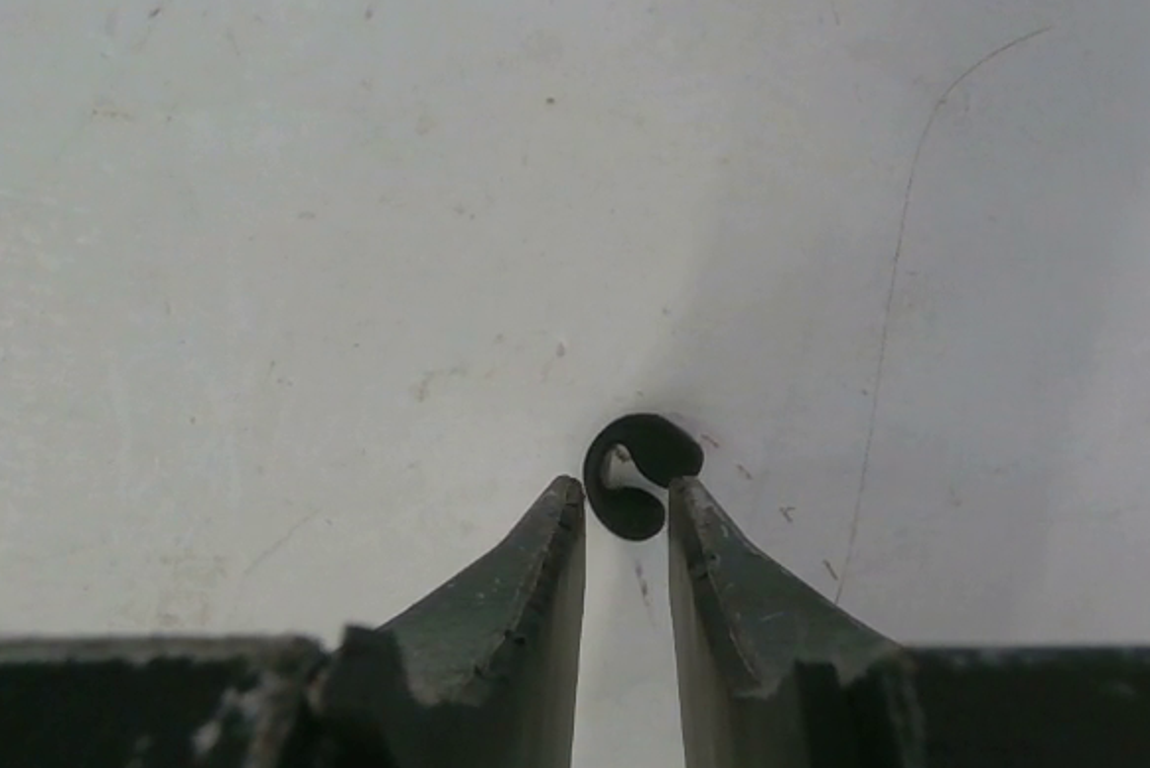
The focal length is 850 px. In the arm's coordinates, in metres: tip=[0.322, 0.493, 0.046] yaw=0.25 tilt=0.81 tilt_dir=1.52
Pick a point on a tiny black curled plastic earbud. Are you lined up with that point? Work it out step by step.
Tiny black curled plastic earbud: pixel (646, 470)
Spot straight below the gripper: (577, 459)
Error right in the picture ≈ 0.015 m
Error up in the picture ≈ -0.004 m
Picture right, in the arm's axes = (cos(yaw), sin(yaw)) = (cos(0.25), sin(0.25)) = (0.969, 0.247)
Picture up, in the arm's axes = (-sin(yaw), cos(yaw)) = (-0.247, 0.969)
Move = error right × picture right + error up × picture up = 0.015 × (0.969, 0.247) + (-0.004) × (-0.247, 0.969) = (0.016, 0.000) m
Target = tip + move = (0.322, 0.493) + (0.016, 0.000) = (0.338, 0.493) m
Length of the move = √(0.016² + 0.000²) = 0.016 m
Lined up (within 0.02 m)? 0.016 < 0.02, so yes
